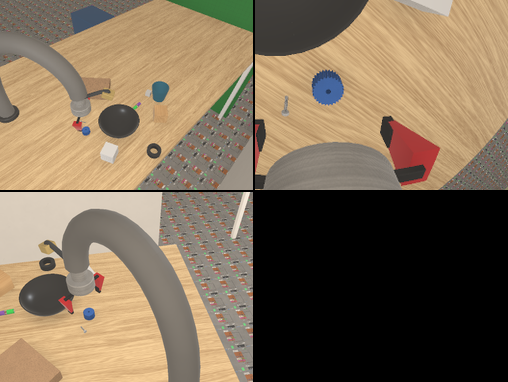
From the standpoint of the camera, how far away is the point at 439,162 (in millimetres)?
377

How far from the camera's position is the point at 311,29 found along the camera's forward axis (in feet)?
0.559

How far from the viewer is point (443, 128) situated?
0.334m

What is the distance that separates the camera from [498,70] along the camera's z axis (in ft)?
1.070

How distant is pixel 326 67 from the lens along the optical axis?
0.221m

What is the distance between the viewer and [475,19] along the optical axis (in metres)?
0.264

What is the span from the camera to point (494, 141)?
7.183ft

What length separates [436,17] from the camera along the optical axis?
240 millimetres

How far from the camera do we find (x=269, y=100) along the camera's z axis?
0.216 metres

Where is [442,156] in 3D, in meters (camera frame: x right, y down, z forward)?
(0.121, 0.115, 0.372)
